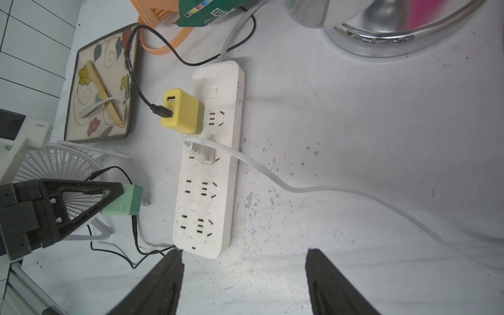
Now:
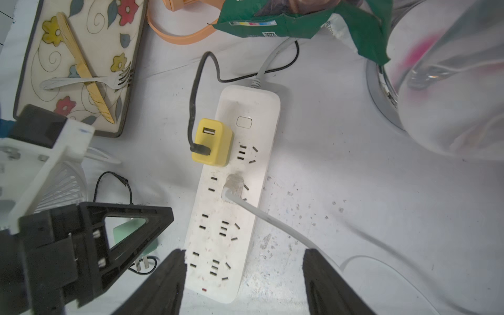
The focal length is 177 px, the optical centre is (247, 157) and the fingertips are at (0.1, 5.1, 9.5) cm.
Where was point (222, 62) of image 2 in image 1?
[196, 55]
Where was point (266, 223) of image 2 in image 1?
[247, 183]
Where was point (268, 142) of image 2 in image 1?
[232, 104]
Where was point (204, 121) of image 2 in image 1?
[167, 91]
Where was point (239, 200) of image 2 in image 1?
[213, 159]
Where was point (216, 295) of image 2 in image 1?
[203, 251]
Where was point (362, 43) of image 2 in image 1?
out of view
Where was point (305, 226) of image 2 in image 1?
[283, 177]
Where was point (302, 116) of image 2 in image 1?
[266, 77]
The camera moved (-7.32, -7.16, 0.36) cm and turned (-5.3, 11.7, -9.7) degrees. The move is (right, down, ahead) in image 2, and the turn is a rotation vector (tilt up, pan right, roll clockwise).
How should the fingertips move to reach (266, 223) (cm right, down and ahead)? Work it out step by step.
Same point in image 1: (247, 183)
Lens distortion: small
Without the rotation = (247, 183) rotated by (5.3, -11.7, 9.7) degrees = (208, 163)
Disparity in y = 163 − 223 = -60 px
Pixels from centre = 163 − 157 = 6 px
Depth = (focal length × move down − pixels from centre × move ahead) / disparity = (177 × (-7.16) − 6 × 0.36) / (-60) = (-1267.32 − 2.16) / (-60) = -1269.48 / (-60) = 21.2 cm
Right of the camera ≈ 2.3 cm
Down from the camera ≈ 7.4 cm
From the fingertips = (right, down, depth) − fingertips = (2.3, 7.4, 21.2) − (0.1, 5.1, 9.5) = (2.2, 2.3, 11.7) cm
If I closed now, would that point be between the fingertips? no
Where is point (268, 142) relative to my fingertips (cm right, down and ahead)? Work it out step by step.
Same point in image 1: (232, 104)
Lens distortion: small
Without the rotation = (232, 104) rotated by (5.3, -11.7, 9.7) degrees = (205, 78)
Disparity in y = 78 − 142 = -64 px
Pixels from centre = 78 − 157 = -79 px
Depth = (focal length × move down − pixels from centre × move ahead) / disparity = (177 × (-7.16) − (-79) × 0.36) / (-64) = (-1267.32 − (-28.44)) / (-64) = -1238.88 / (-64) = 19.4 cm
Right of the camera = (x − centre x) × depth / focal length = (268 − 247) × 19.4 / 177 = 2.3 cm
Down from the camera = (y − centre y) × depth / focal length = (142 − 157) × 19.4 / 177 = -1.6 cm
From the fingertips = (right, down, depth) − fingertips = (2.3, -1.6, 19.4) − (0.1, 5.1, 9.5) = (2.2, -6.7, 9.9) cm
If I closed now, would that point be between the fingertips? no
